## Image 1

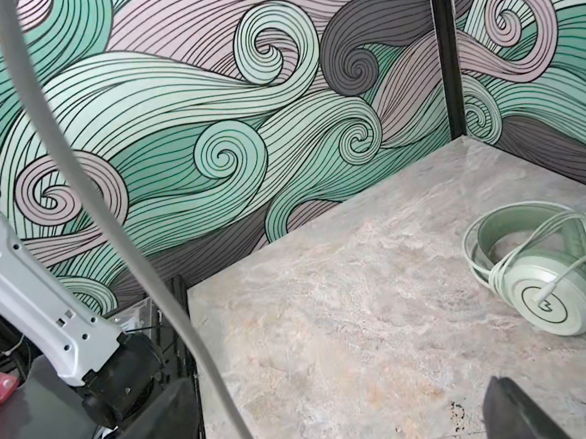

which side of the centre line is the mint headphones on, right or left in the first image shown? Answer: right
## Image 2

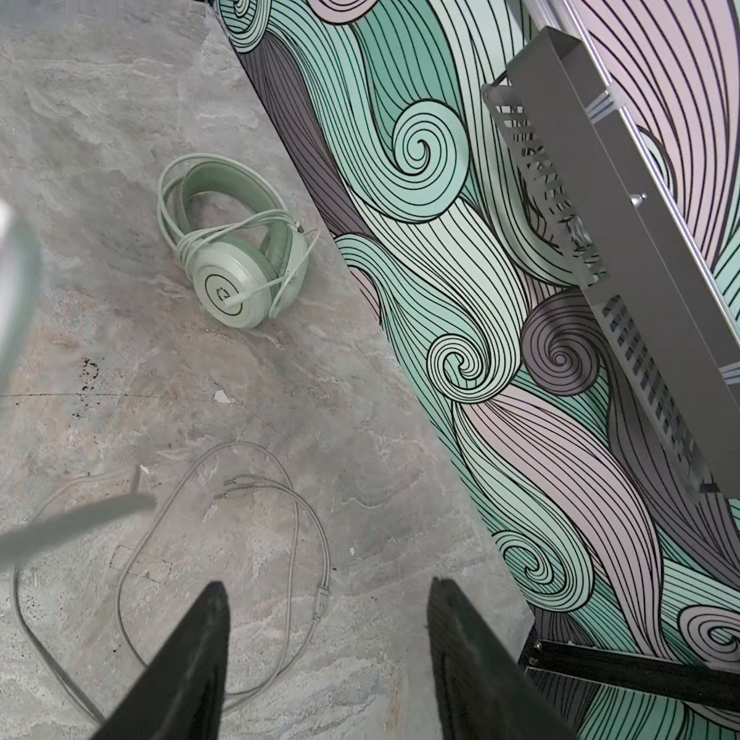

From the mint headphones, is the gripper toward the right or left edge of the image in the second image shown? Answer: right
